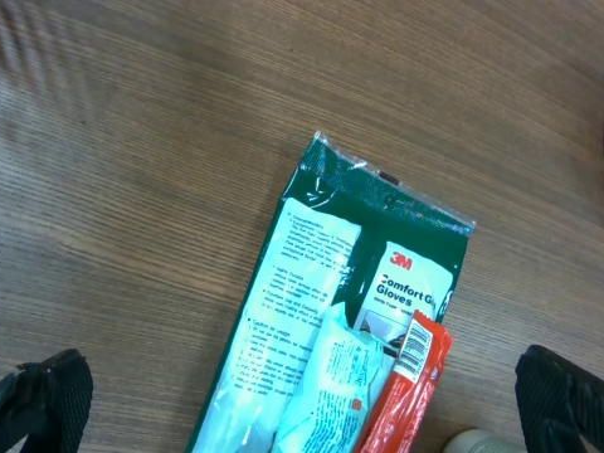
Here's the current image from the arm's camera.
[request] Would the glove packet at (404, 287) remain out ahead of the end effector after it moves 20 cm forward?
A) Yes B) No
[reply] B) No
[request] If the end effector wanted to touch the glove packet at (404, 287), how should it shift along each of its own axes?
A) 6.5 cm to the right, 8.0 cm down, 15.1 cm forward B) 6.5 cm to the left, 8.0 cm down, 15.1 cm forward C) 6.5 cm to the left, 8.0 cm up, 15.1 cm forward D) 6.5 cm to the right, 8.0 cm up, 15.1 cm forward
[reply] A) 6.5 cm to the right, 8.0 cm down, 15.1 cm forward
